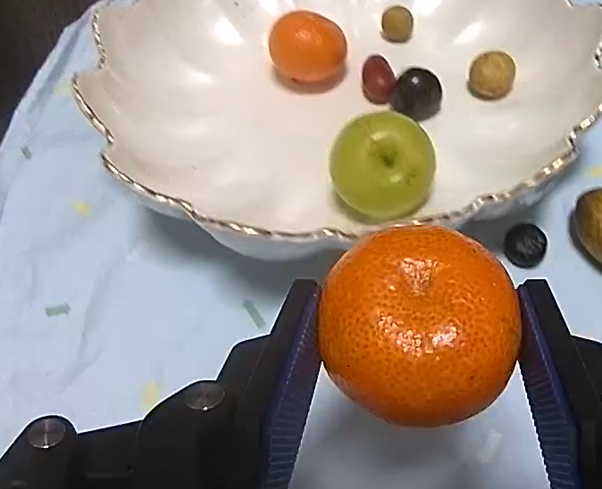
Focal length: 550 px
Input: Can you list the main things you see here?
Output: Bowl, assorted fruits, tablecloth, black gripper
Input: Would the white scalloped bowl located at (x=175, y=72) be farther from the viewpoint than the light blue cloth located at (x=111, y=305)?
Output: Yes.
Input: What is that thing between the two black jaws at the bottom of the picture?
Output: It's an orange citrus fruit that looks like a mandarin.
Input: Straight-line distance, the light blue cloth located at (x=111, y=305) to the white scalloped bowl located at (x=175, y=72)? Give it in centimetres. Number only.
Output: 15
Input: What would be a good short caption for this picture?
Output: Robot gripper at work beside a fruit bowl
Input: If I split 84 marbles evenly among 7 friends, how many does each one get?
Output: Each friend gets 12 marbles.
